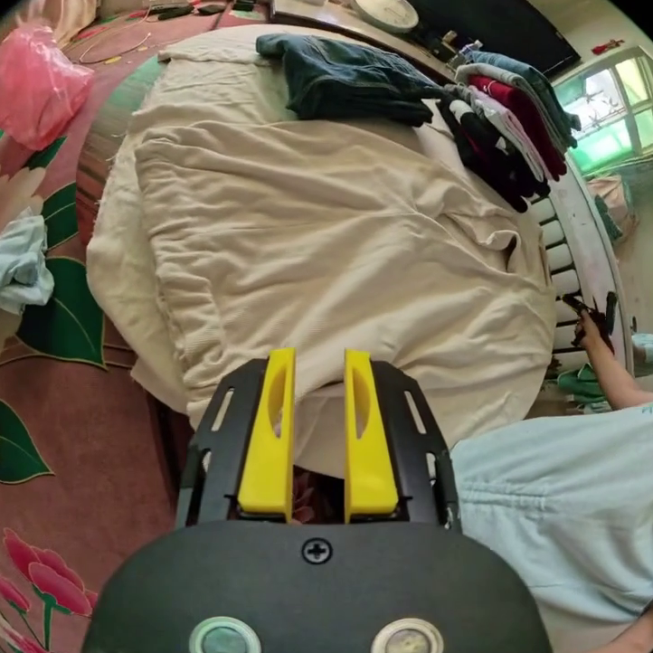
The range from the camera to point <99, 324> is 9 in.
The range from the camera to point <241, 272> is 9 in.
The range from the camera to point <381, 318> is 11 in.
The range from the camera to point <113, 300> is 7 in.
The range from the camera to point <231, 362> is 8 in.
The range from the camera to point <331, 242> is 10 in.
